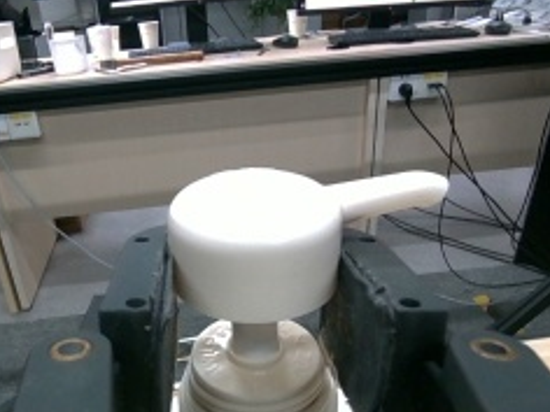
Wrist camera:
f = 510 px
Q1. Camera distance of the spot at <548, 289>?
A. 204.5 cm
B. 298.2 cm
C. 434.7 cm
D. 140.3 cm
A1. D

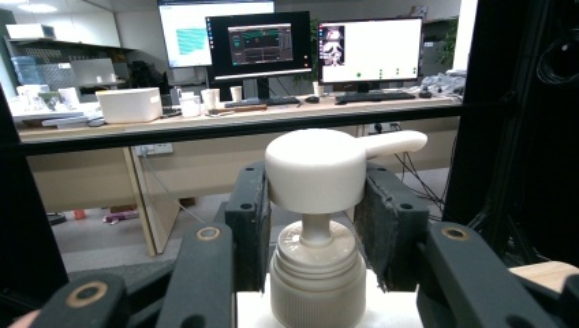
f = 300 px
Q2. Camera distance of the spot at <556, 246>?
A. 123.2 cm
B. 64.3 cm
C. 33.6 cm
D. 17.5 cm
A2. A

